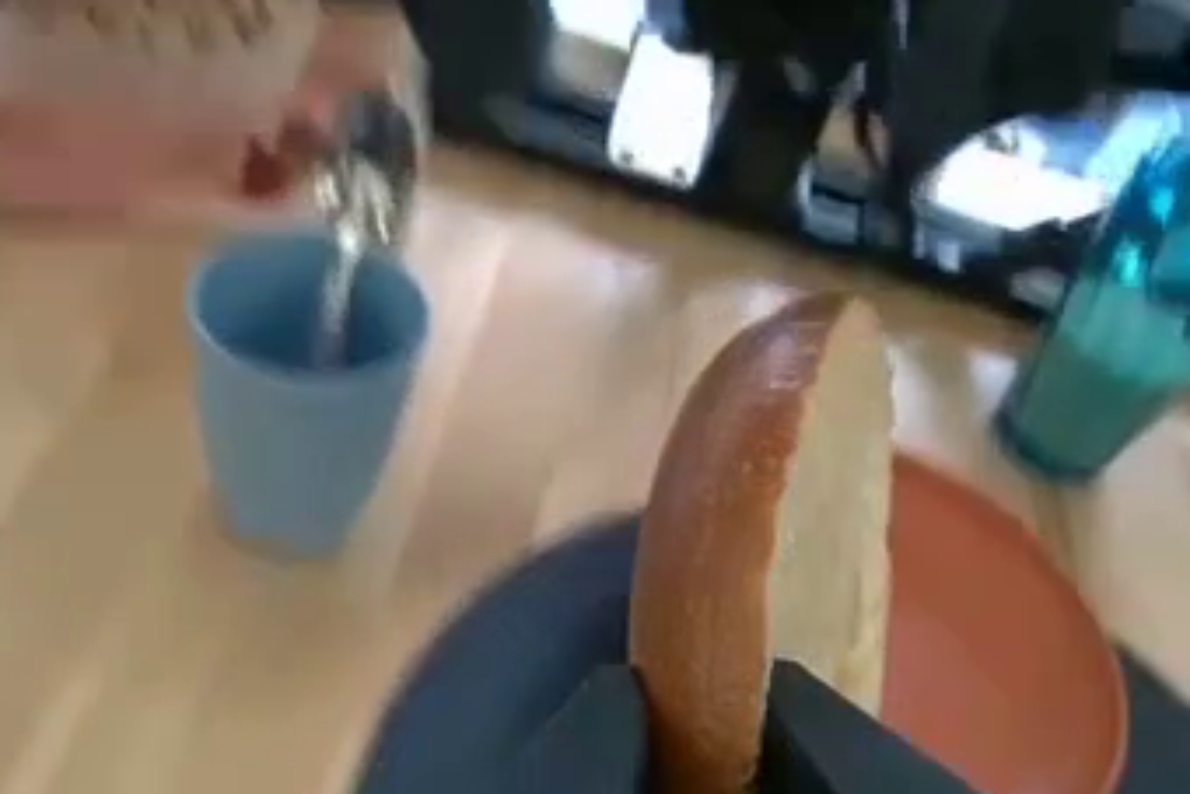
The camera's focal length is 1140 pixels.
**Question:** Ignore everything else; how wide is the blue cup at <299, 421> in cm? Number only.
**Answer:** 6.7

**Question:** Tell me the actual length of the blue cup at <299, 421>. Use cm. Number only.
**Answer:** 11.7

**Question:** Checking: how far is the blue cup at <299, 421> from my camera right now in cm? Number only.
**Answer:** 35.8

